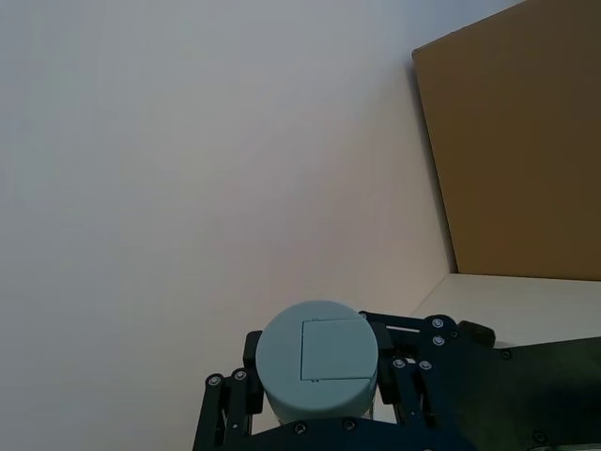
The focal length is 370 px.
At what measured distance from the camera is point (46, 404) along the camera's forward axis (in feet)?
1.143

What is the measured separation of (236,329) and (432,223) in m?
0.546

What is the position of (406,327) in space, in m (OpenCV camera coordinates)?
(0.058, 0.060, 0.207)

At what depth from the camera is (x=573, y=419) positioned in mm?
154

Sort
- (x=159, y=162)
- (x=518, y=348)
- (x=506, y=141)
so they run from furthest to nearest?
(x=506, y=141) → (x=159, y=162) → (x=518, y=348)

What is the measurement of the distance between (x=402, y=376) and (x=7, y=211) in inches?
14.51

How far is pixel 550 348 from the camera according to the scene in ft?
0.570

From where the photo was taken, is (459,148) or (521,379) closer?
(521,379)

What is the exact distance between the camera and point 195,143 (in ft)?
1.521

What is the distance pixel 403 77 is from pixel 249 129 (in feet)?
1.406

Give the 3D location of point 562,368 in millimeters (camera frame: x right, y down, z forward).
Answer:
(118, 67, 166)

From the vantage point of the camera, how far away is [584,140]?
0.627m

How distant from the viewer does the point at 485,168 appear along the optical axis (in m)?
0.751

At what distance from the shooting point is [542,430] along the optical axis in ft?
0.502

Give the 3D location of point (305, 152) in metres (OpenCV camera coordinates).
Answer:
(0.006, -0.107, 0.590)

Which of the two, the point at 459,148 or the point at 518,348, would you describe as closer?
the point at 518,348

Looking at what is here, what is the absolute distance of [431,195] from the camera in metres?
0.855

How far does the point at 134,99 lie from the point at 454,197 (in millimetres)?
671

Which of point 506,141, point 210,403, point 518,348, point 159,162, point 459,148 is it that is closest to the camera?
point 210,403

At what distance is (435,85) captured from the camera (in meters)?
0.757

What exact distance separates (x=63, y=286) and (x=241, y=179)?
24.4 cm

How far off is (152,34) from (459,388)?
1.507ft

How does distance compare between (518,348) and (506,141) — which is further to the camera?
(506,141)
